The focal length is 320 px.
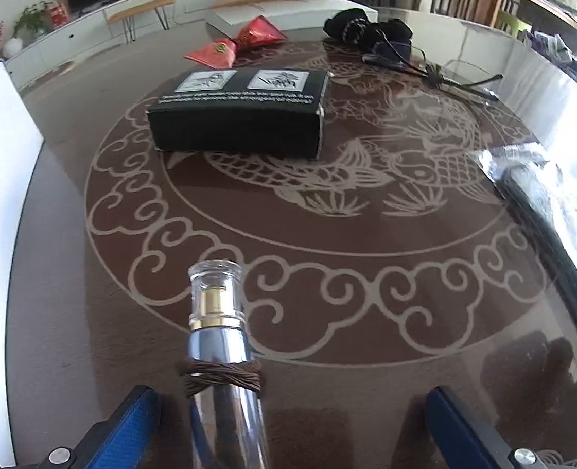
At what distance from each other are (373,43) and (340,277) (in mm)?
274

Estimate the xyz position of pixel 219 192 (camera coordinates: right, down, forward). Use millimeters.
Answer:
(-37, -23, 167)

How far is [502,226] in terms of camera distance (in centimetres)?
15.5

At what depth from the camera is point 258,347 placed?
0.118 meters

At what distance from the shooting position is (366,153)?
186mm

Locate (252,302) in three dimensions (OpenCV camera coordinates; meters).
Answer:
(-0.015, 0.028, 0.129)

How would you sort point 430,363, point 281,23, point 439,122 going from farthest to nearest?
point 281,23
point 439,122
point 430,363

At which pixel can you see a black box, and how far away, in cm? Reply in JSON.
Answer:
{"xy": [242, 110], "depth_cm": 16.2}

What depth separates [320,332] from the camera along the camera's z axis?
12.1cm

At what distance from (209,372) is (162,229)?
8.8 cm

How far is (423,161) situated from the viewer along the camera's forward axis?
18.3 centimetres

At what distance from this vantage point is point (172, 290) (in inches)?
5.26

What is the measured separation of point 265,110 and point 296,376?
5.12 inches

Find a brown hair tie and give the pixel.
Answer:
(224, 378)

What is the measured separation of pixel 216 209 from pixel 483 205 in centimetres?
15.1

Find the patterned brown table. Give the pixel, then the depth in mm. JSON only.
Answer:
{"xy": [350, 259], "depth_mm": 141}

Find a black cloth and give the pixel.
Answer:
(365,28)

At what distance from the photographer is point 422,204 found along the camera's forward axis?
0.162 meters

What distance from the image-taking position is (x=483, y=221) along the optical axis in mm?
156

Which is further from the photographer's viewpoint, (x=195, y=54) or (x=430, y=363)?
(x=195, y=54)

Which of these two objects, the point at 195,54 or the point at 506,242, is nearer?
the point at 506,242

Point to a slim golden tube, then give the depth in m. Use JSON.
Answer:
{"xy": [229, 434], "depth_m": 0.082}
